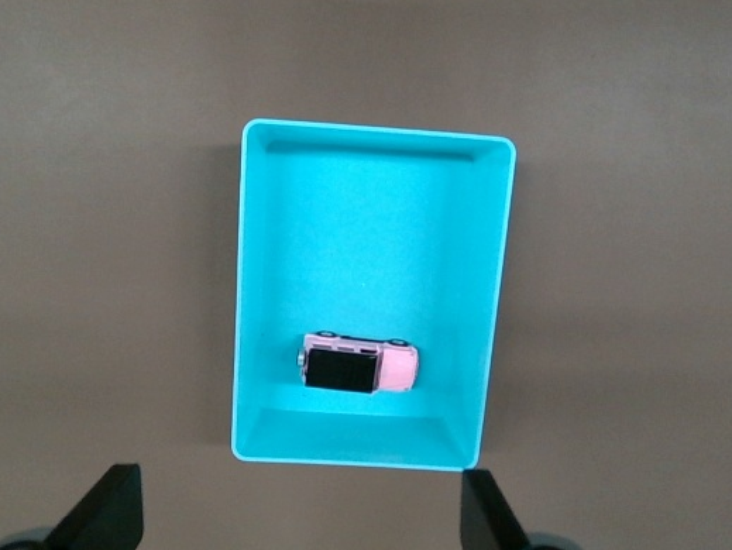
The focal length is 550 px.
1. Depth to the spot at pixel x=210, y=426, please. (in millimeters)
617 millimeters
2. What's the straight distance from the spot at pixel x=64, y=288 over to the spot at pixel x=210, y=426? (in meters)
0.224 meters
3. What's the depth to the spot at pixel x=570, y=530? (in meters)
0.666 meters
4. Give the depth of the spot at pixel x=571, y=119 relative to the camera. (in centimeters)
58.7 centimeters
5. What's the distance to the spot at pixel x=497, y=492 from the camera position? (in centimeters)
13.4 centimeters
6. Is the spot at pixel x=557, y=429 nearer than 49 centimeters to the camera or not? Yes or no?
No
